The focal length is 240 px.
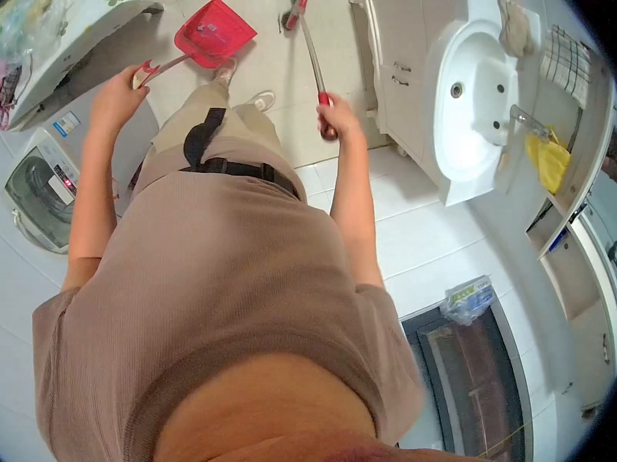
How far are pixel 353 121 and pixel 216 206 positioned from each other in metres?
0.331

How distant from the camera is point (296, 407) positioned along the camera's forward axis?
121 mm

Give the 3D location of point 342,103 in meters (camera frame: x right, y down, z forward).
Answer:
(0.075, -0.257, 0.427)

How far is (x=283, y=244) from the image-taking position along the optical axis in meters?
0.203

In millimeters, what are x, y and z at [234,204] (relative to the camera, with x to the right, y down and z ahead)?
(-64, -24, 200)

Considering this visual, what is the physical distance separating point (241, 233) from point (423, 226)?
1.075m

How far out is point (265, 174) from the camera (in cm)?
28.5

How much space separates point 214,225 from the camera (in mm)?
178

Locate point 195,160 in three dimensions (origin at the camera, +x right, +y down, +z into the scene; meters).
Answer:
(-0.143, -0.092, 0.270)

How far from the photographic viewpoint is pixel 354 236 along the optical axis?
1.274 ft

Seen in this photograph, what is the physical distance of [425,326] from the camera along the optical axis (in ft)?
2.799

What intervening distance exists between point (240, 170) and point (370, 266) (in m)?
0.247

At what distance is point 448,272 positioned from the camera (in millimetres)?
1047

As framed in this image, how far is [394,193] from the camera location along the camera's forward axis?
1.225m

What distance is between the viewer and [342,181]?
0.420 m
